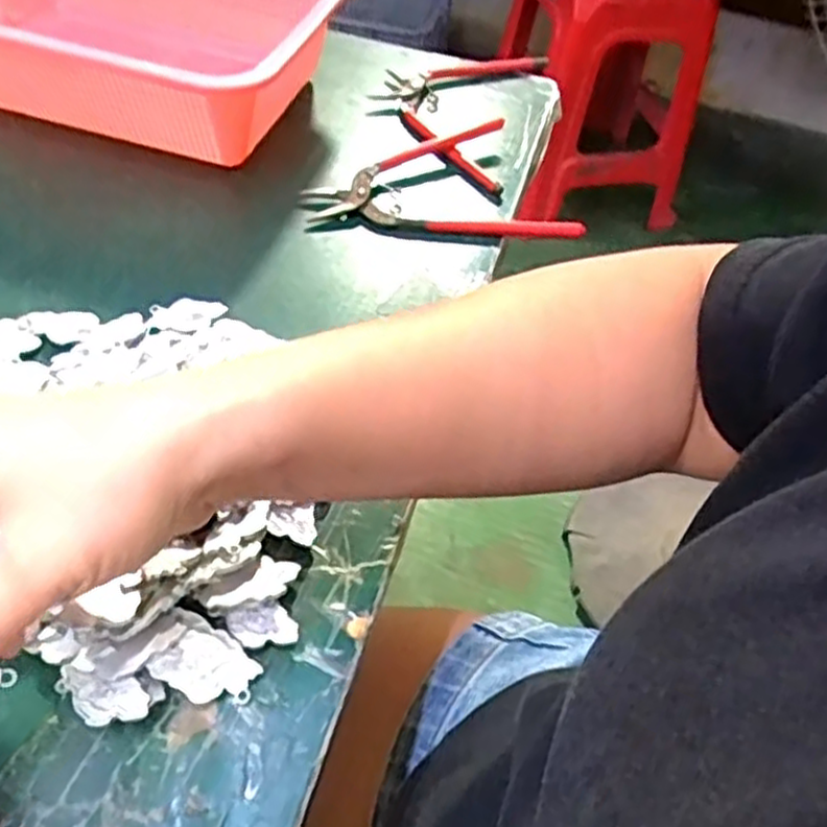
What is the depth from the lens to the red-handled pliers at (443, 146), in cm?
49.4
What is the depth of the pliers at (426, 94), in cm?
55.2
